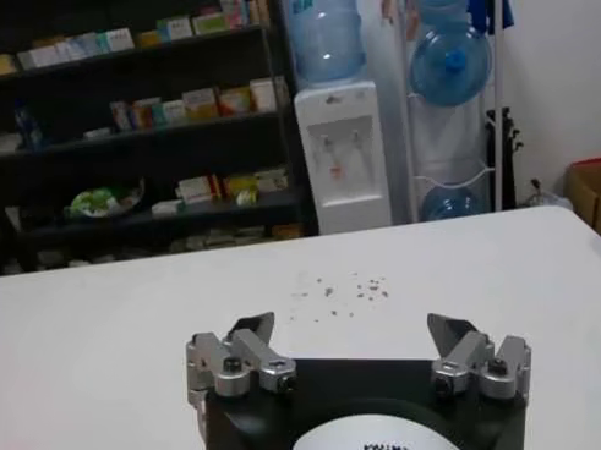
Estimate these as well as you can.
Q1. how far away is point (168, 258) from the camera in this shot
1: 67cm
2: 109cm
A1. 1

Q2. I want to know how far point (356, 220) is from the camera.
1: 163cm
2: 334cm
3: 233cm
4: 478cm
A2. 1

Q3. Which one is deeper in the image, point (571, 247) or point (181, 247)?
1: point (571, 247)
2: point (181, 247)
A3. 2

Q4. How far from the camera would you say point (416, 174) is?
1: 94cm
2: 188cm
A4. 2

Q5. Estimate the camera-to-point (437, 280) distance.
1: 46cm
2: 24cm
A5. 1

